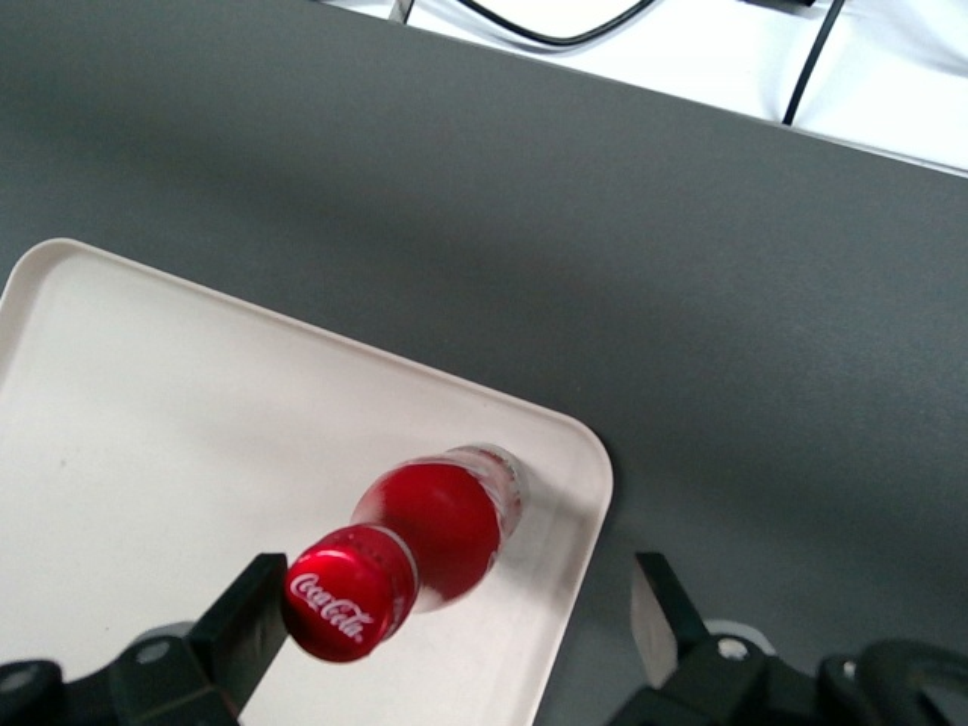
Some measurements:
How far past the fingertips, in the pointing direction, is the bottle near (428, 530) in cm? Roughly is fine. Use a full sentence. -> Looking down the gripper's axis, the fingertips are behind the bottle near (428, 530) by 2 cm.
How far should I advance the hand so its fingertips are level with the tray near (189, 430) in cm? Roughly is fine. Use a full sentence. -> The fingertips would come level with the tray near (189, 430) after a forward move of 18 cm.
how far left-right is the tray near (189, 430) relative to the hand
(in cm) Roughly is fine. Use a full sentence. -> The left-right offset of the tray near (189, 430) with respect to the end effector is 17 cm to the left.
